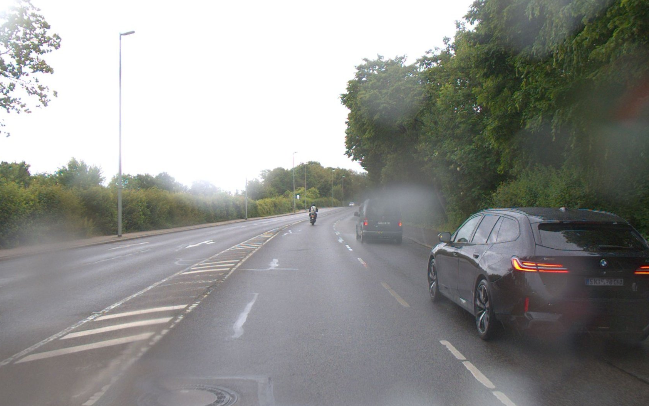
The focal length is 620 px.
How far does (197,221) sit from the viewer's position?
5351 centimetres

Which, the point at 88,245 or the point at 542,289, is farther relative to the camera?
the point at 88,245

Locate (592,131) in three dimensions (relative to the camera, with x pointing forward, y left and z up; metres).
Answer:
(14.09, -6.03, 1.53)

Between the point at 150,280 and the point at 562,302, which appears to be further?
the point at 150,280

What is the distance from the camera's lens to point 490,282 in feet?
20.3

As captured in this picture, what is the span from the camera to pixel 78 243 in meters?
27.0

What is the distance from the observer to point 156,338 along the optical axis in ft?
23.3

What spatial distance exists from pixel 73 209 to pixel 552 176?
74.1ft

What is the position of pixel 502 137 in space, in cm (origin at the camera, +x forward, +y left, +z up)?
(2005, -571, 200)

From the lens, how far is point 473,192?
91.3ft

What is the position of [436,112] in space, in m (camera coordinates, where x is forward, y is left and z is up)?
(31.75, -5.72, 4.37)

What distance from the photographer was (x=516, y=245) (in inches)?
241

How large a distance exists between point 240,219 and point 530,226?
62.9m

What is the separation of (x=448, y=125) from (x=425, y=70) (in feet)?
23.6

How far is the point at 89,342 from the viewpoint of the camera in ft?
22.4

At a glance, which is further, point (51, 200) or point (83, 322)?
point (51, 200)

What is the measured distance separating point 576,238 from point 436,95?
82.0 ft

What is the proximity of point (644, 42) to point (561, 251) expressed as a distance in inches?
216

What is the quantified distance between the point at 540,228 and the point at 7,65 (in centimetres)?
1814

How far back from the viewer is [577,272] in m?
6.02

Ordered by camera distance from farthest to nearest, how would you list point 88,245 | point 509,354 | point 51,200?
point 51,200, point 88,245, point 509,354

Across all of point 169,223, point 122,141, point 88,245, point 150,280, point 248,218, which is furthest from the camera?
point 248,218

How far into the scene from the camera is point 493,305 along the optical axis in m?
6.05
